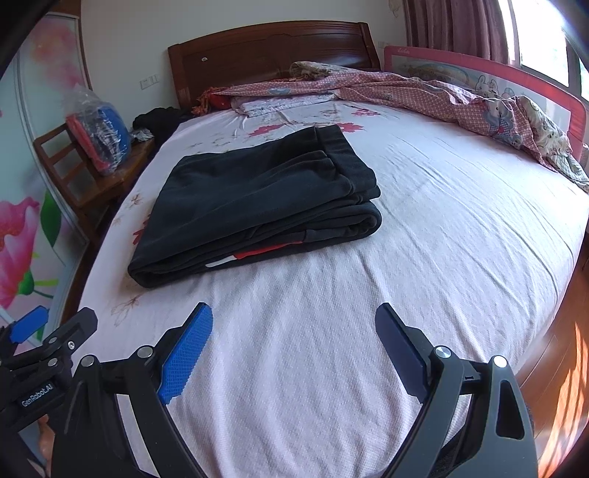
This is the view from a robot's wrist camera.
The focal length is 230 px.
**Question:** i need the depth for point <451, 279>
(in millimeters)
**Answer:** I'd estimate 191 mm.

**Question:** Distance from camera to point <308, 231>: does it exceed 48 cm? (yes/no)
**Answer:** No

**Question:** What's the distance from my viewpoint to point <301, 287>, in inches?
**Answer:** 8.2 in.

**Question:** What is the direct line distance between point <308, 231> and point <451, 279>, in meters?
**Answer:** 0.157 m

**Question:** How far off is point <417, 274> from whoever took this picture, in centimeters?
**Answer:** Roughly 20.2 cm.

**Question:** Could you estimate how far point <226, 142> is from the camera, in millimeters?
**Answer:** Depth: 580 mm.

